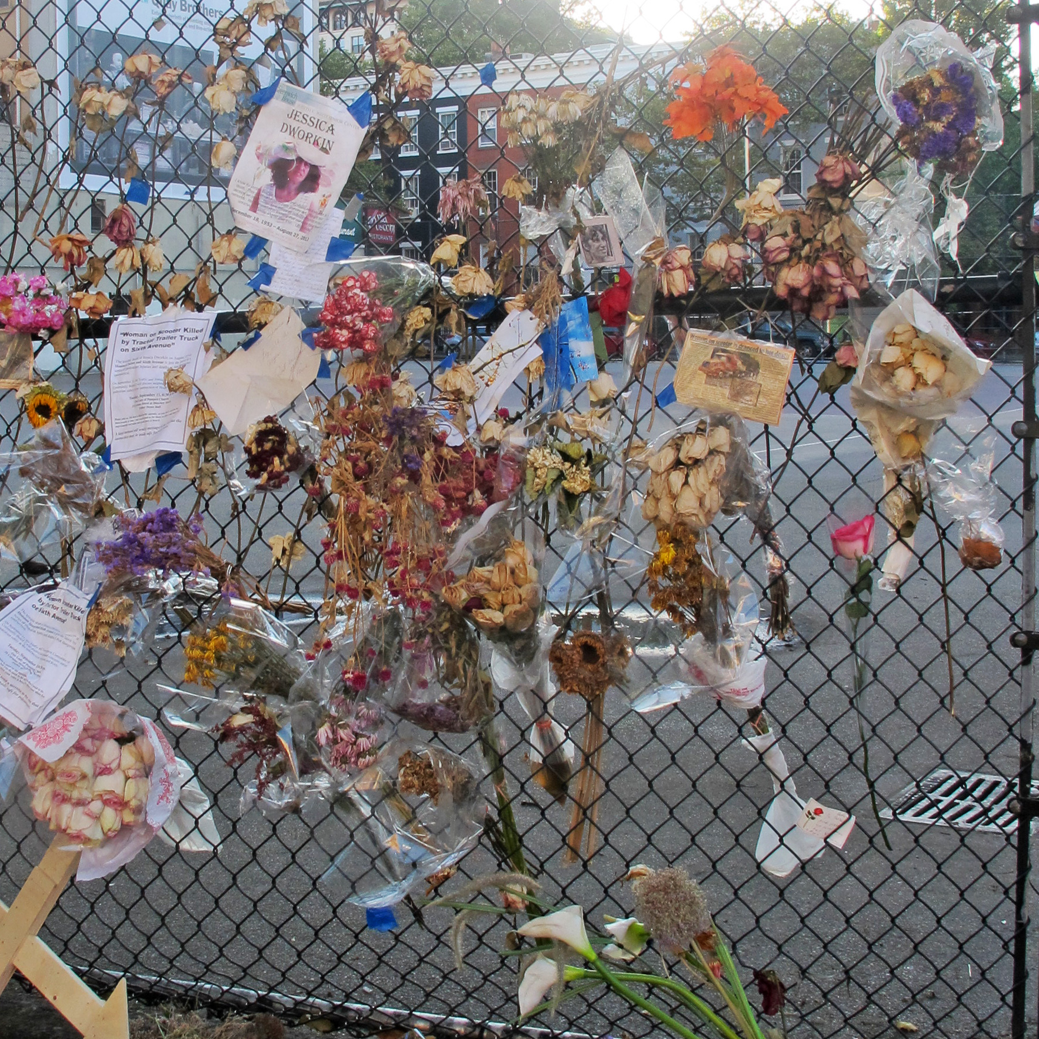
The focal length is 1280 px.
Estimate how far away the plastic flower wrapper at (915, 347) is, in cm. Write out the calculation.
Edge pixels: (935, 308), (852, 402)
True size ≈ 19.4 cm
Apparent size = √((935 - 852)² + (402 - 308)²) = 125 px
Distance from the camera = focal length · true size / apparent size = 1280 · 19.4 / 125 = 198.7 cm
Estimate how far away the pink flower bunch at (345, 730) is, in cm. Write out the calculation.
Edge pixels: (347, 697), (347, 775)
True size ≈ 14.6 cm
Apparent size = 775 - 697 = 78 px
Distance from the camera = focal length · true size / apparent size = 1280 · 14.6 / 78 = 239.6 cm
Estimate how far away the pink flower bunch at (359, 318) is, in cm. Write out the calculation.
Edge pixels: (367, 271), (367, 354)
True size ≈ 14.4 cm
Apparent size = 354 - 271 = 83 px
Distance from the camera = focal length · true size / apparent size = 1280 · 14.4 / 83 = 222.1 cm
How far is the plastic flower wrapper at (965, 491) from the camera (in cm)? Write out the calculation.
Edge pixels: (982, 431), (995, 567)
True size ≈ 21.9 cm
Apparent size = √((995 - 982)² + (567 - 431)²) = 137 px
Distance from the camera = focal length · true size / apparent size = 1280 · 21.9 / 137 = 204.6 cm
